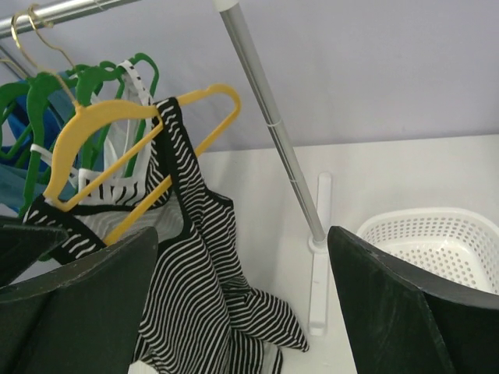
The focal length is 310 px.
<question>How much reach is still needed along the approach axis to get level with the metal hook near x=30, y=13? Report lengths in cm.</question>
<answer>around 26.9 centimeters</answer>
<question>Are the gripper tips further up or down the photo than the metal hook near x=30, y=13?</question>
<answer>down</answer>
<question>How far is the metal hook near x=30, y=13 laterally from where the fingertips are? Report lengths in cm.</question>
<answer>22.8 centimeters to the left</answer>
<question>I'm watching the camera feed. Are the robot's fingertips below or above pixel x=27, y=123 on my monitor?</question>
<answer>below</answer>
